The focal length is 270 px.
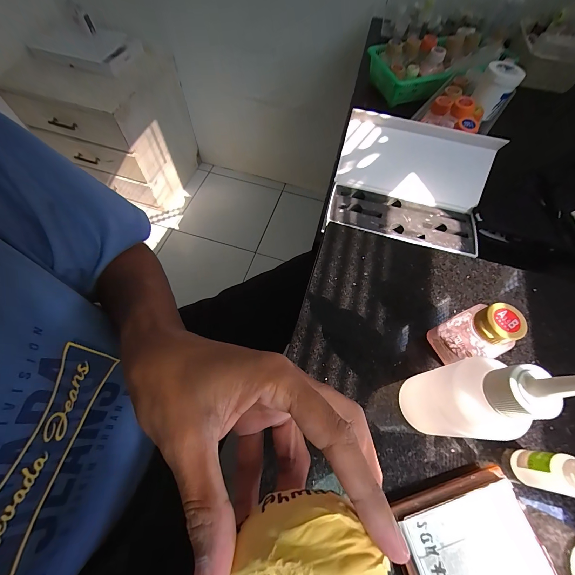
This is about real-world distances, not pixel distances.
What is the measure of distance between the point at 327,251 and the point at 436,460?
0.214m

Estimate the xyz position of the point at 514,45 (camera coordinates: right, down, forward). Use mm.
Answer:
(569, -606, 679)

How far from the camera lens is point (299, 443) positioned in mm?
159

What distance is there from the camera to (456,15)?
0.661 metres

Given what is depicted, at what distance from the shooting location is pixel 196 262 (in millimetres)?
1329

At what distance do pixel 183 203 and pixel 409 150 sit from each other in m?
1.235

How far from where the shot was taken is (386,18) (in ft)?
2.244

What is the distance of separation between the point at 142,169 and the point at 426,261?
1170mm

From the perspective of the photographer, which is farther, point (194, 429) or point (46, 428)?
point (46, 428)

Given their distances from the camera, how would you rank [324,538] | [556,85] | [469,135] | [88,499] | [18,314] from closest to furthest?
[324,538] → [18,314] → [88,499] → [469,135] → [556,85]

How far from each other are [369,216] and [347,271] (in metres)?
0.135

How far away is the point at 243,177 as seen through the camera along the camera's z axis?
1.446m

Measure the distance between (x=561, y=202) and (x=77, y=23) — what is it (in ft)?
5.513

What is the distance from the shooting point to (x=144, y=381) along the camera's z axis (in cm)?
14.0

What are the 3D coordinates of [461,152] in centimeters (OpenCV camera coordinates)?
(24.8, -19.2, 38.7)

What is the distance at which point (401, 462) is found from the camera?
218 millimetres

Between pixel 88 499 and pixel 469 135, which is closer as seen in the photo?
pixel 88 499

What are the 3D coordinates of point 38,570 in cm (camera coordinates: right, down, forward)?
(-20.1, 22.9, 21.9)

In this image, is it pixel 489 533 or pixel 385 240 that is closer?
pixel 489 533

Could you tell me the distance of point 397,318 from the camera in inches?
10.75

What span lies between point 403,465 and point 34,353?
290mm

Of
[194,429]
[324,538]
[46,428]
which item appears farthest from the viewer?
[46,428]

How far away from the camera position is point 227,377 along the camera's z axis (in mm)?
136
